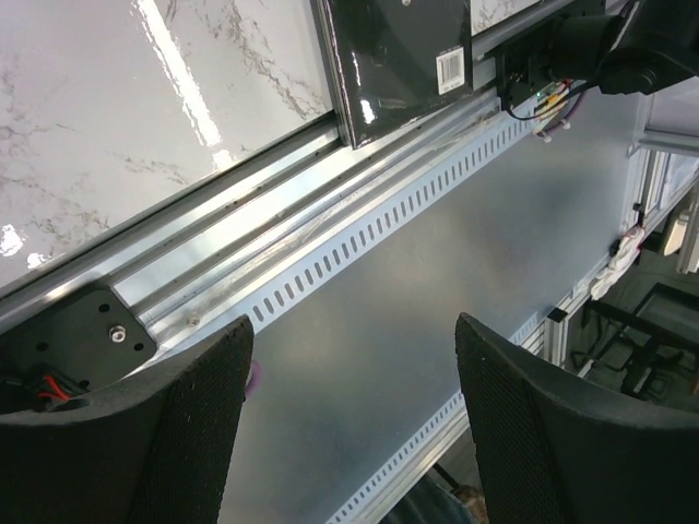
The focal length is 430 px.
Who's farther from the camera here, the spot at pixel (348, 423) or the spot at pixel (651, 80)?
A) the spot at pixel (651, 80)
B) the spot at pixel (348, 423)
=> B) the spot at pixel (348, 423)
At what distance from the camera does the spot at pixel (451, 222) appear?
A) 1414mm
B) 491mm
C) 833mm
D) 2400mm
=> B) 491mm
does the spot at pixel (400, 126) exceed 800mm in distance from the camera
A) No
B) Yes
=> A) No
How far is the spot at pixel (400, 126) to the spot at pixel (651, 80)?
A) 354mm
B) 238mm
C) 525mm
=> B) 238mm
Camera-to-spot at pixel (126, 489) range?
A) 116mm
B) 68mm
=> B) 68mm
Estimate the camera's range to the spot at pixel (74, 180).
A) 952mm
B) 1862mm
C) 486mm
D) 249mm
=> D) 249mm
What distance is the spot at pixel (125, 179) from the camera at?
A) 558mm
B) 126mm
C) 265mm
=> C) 265mm
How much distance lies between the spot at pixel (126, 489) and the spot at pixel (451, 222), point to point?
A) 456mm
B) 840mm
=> A) 456mm
